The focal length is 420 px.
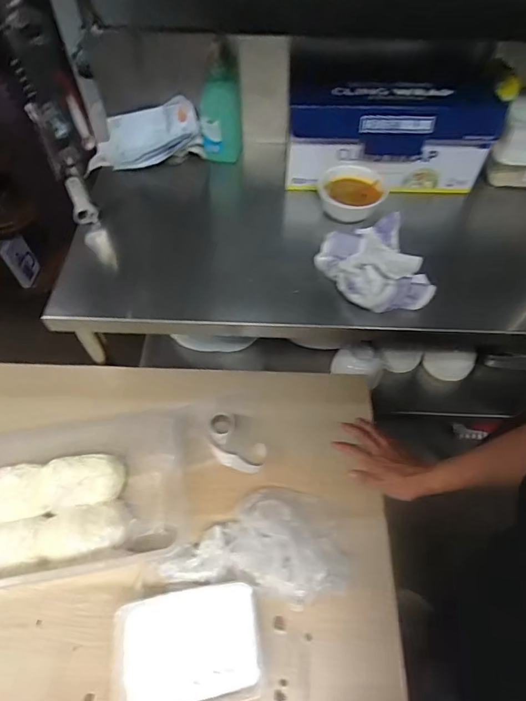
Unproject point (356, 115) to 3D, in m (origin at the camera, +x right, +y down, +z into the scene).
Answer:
(0.155, -0.390, 0.697)

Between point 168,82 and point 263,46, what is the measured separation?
23.0cm

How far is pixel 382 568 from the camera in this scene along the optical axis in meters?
0.597

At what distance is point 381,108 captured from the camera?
687mm

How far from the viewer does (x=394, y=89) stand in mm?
703

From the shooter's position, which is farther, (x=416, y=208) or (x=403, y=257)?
(x=416, y=208)

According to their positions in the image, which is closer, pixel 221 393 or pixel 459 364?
pixel 221 393

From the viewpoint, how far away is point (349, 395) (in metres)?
0.747

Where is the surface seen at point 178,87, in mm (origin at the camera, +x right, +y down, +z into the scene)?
(-176, -546, 876)

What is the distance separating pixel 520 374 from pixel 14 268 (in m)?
1.804

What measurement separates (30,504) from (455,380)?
0.877 metres

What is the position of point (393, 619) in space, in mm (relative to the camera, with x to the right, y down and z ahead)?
(175, 361, 567)

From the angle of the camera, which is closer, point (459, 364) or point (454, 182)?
point (454, 182)

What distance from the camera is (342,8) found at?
0.548 meters

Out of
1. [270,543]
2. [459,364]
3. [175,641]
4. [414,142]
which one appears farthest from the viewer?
[459,364]

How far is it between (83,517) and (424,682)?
542 mm

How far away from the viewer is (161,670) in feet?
1.604

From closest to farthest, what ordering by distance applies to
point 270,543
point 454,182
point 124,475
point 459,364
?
1. point 270,543
2. point 124,475
3. point 454,182
4. point 459,364

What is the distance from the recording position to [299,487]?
661 millimetres

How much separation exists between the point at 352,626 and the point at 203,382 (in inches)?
16.89

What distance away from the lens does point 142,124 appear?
821 mm

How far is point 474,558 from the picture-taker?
0.667m

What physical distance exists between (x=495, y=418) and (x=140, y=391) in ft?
2.545
